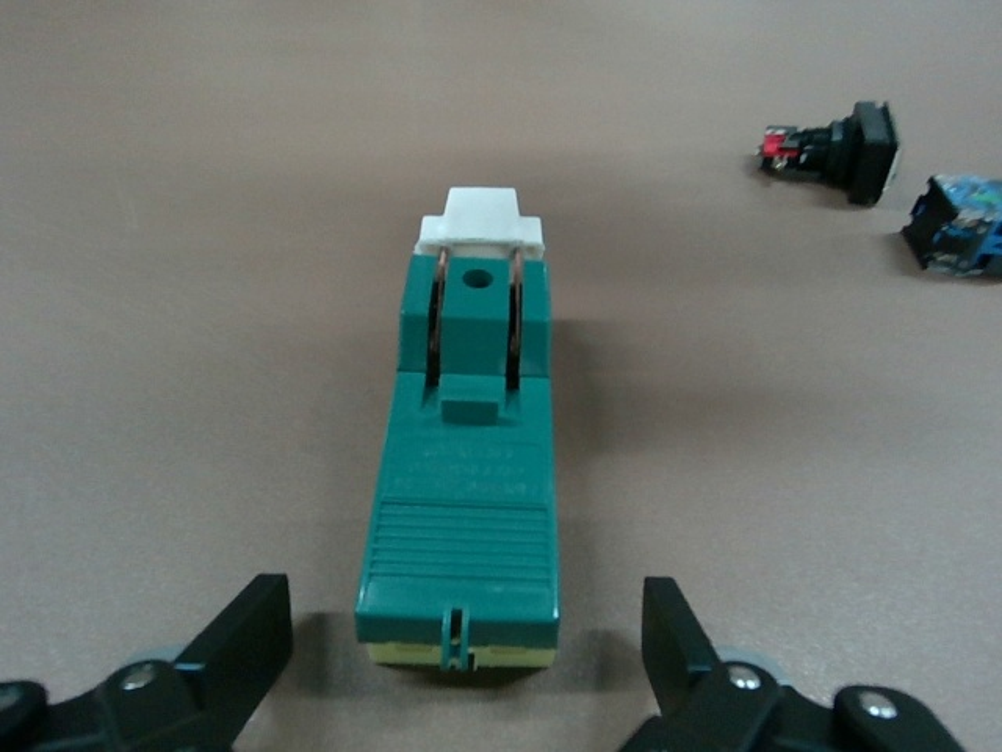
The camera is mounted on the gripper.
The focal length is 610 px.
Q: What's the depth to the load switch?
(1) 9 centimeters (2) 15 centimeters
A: (2) 15 centimeters
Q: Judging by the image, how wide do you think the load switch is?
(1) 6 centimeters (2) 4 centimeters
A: (2) 4 centimeters
